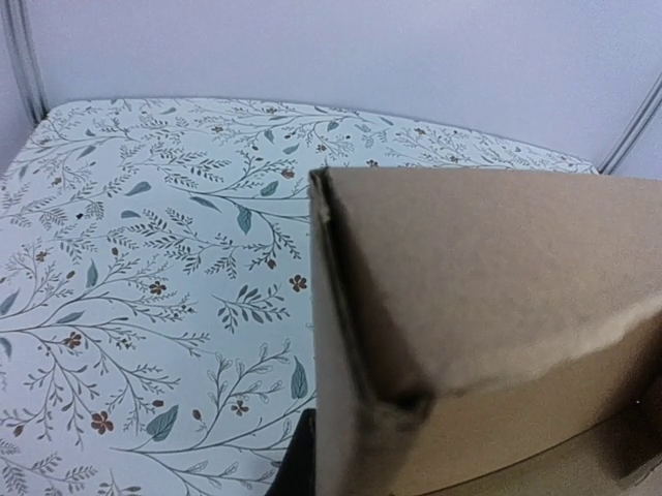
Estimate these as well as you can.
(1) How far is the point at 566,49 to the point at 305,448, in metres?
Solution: 0.689
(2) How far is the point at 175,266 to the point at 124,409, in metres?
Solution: 0.138
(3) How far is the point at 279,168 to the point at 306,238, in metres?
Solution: 0.109
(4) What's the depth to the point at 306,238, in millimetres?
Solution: 355
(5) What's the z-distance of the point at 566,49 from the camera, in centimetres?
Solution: 45.5
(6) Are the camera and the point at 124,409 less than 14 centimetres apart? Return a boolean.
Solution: False
